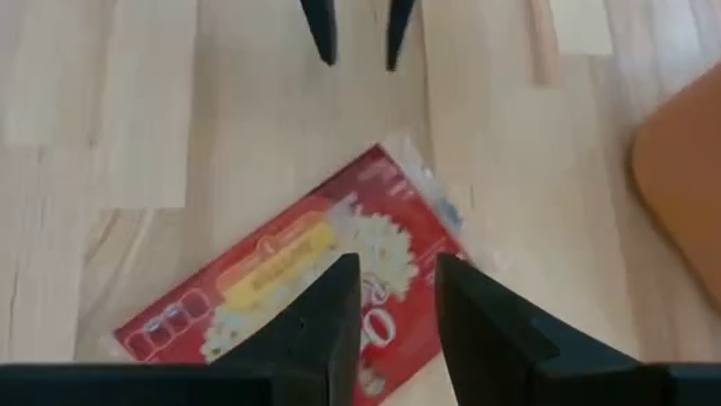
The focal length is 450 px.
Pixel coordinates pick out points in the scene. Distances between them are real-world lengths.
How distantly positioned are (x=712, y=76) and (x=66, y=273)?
333 millimetres

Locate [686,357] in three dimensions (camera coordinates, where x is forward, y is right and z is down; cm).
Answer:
(25.1, 18.5, 8.8)

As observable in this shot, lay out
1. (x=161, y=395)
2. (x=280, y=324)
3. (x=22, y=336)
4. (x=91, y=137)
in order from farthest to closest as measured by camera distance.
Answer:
(x=91, y=137) → (x=22, y=336) → (x=280, y=324) → (x=161, y=395)

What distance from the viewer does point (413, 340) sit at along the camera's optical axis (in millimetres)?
218

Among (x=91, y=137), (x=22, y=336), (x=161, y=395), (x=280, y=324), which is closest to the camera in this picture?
(x=161, y=395)

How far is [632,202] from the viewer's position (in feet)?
0.889

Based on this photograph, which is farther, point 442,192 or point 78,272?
point 442,192

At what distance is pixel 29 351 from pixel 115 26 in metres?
0.173

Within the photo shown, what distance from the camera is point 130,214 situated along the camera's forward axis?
222mm

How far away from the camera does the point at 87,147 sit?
22.7 centimetres

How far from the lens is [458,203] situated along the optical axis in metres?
0.252

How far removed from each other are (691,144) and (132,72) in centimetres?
29.9

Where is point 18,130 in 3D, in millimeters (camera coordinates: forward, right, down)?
(224, -174, -37)

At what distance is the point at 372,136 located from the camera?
0.835 feet

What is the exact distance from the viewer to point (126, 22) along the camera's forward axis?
0.248 metres

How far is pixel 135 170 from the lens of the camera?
228 mm

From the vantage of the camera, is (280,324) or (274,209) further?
(274,209)

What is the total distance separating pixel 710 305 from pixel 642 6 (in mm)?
208

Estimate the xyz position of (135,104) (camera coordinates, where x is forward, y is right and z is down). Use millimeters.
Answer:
(237, -121, -53)

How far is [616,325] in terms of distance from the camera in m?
0.249

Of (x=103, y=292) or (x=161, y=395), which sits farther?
(x=103, y=292)

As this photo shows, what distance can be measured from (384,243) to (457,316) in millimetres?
144

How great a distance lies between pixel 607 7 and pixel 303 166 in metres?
0.245
